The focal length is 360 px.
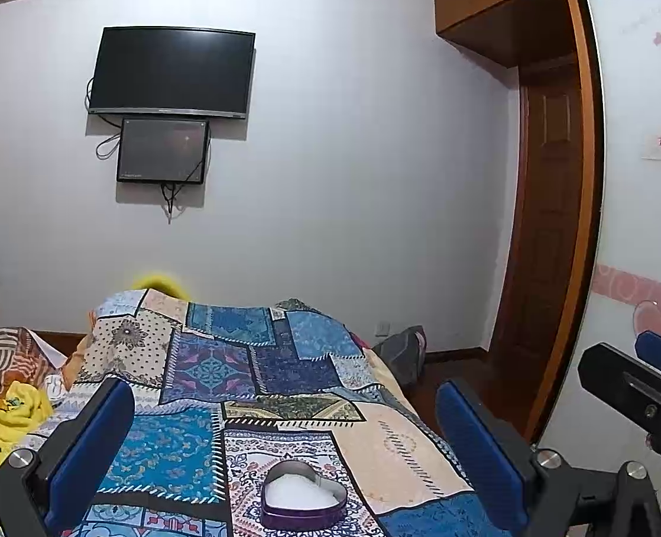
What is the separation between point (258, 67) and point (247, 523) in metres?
1.744

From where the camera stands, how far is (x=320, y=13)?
1.558 metres

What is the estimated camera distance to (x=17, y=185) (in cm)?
120.1

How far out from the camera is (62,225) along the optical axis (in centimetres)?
133.2

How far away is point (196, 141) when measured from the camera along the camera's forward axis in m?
1.429

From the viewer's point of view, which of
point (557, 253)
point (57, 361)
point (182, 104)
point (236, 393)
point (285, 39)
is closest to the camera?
point (236, 393)

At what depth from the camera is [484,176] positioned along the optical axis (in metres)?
2.113

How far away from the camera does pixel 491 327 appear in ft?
7.664

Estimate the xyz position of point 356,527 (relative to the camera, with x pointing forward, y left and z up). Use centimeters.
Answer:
(33.1, -3.8, -28.6)

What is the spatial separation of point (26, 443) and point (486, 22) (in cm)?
237.7

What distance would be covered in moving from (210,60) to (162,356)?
51.45 inches

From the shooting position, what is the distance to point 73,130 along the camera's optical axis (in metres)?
1.267

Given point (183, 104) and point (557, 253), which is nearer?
point (183, 104)

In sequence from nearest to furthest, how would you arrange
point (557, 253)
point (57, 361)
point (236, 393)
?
point (236, 393)
point (57, 361)
point (557, 253)

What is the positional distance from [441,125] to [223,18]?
131.5 centimetres

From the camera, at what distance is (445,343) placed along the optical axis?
228.6 centimetres

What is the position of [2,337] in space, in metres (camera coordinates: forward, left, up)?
(0.802, 1.054, -0.221)

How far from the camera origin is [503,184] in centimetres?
218.5

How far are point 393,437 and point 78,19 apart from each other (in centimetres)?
206.7

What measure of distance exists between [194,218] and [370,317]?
42.74 inches

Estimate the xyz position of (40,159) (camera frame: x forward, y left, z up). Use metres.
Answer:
(1.227, 1.316, 0.526)

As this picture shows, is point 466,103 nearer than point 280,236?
No
